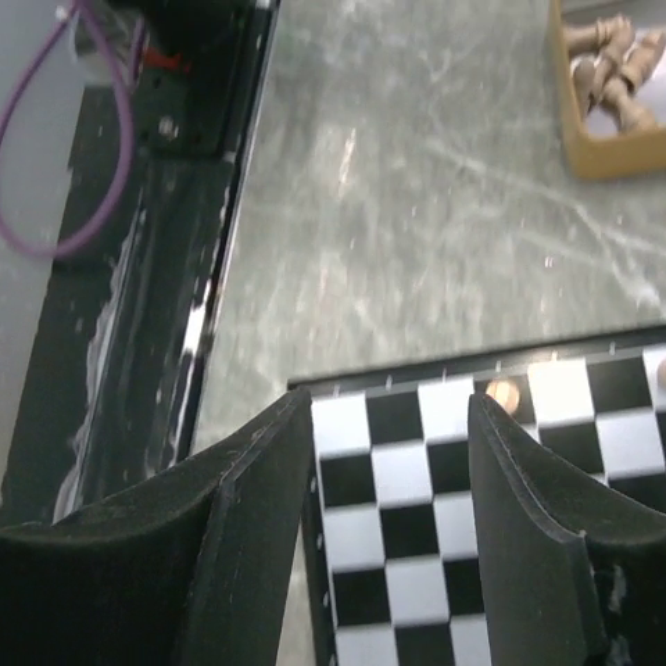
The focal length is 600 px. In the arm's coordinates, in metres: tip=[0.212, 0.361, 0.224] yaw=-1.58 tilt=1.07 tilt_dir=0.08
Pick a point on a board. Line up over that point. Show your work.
Board: at (397, 604)
Going straight down, the gripper lands at: (459, 430)
Error right in the image ~ -0.034 m
Error up in the image ~ -0.095 m
Image right, in the arm's axes = (cos(yaw), sin(yaw)) = (cos(-1.58), sin(-1.58)) = (-0.009, -1.000)
Image up, in the arm's axes = (-sin(yaw), cos(yaw)) = (1.000, -0.009)
Move = error right * image right + error up * image up = -0.034 * (-0.009, -1.000) + (-0.095) * (1.000, -0.009) = (-0.095, 0.035) m
Goal = tip + move = (0.212, 0.361) + (-0.095, 0.035) = (0.117, 0.396) m
Length of the move = sqrt((-0.095)**2 + 0.035**2) = 0.101 m
Already lined up (within 0.02 m)? 0.101 >= 0.02, so no
